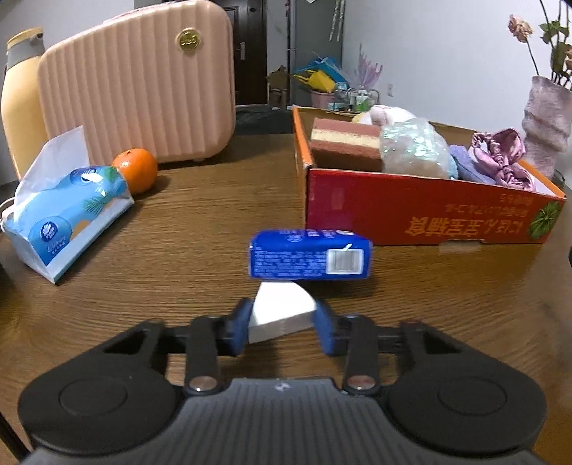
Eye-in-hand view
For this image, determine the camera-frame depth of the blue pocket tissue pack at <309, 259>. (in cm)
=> 16.3 cm.
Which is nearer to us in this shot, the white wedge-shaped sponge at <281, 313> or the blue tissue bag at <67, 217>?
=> That would be the white wedge-shaped sponge.
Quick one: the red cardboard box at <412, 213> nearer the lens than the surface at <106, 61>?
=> yes
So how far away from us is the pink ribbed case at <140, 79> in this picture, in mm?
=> Its depth is about 273 mm.
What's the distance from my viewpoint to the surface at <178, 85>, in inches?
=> Around 11.4 in.
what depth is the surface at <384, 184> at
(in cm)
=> Somewhere near 18.8 cm.
